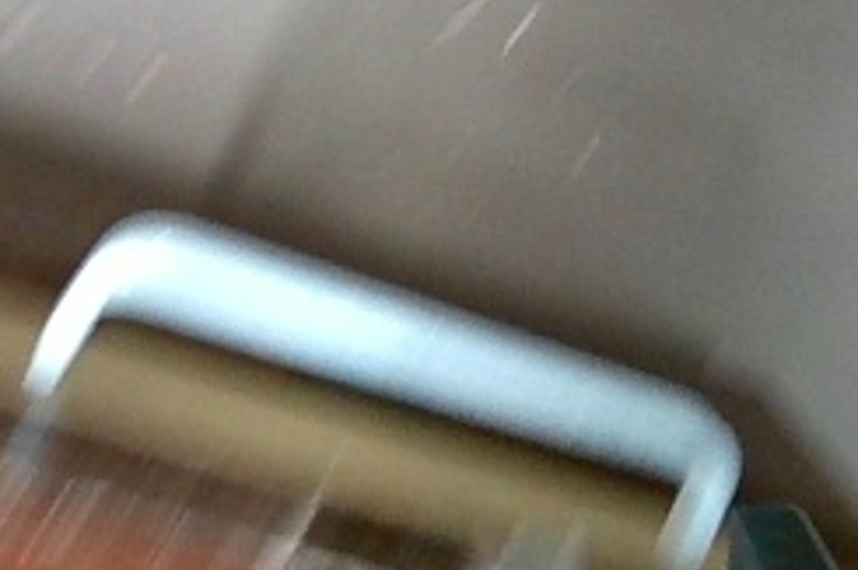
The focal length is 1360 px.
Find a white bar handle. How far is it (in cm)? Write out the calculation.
Pixel: (180, 274)
Edge pixels: (62, 295), (736, 485)
Span in the image = sqrt((736 - 62)^2 + (485 - 295)^2) = 700 px
Real span: about 17.0 cm
Depth = focal length * real span / span in the image = 1360 * 17.0 / 700 = 33.0 cm
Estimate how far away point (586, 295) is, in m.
0.48
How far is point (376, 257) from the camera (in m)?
0.47
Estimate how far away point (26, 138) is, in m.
0.45
